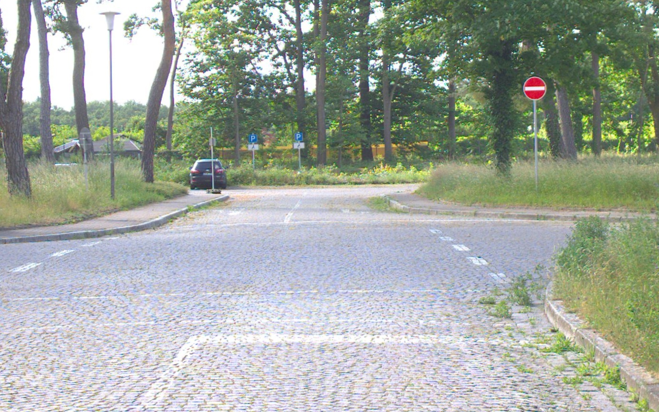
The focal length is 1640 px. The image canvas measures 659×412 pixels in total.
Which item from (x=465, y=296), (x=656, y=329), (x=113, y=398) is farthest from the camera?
(x=465, y=296)

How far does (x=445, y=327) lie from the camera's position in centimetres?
1445

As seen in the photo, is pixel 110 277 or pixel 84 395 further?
pixel 110 277

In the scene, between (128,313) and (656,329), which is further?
(128,313)

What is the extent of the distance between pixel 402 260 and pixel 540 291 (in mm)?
5269

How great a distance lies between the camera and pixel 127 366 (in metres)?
11.8

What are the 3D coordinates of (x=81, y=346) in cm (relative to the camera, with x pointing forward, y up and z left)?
(1321, -112, 200)

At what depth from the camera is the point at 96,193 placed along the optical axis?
137 ft

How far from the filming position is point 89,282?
19575 millimetres

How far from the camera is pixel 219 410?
9.74m

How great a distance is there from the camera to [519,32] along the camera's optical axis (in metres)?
43.2

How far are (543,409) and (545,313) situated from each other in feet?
18.8

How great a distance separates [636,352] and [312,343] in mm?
2715

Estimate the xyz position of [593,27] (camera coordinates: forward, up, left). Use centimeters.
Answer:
(4584, 498, -742)

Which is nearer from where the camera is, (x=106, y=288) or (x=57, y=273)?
(x=106, y=288)

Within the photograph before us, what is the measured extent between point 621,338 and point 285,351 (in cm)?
255

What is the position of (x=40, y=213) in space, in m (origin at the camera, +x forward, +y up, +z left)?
(36.42, -0.17, 6.43)

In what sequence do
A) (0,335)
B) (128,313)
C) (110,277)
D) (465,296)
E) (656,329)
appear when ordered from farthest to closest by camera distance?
1. (110,277)
2. (465,296)
3. (128,313)
4. (0,335)
5. (656,329)

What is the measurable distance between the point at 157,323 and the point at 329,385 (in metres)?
4.31

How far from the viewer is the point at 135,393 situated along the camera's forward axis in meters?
10.3

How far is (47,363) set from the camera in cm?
1211

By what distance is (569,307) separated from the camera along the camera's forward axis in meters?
14.8

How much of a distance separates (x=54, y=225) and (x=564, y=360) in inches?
949
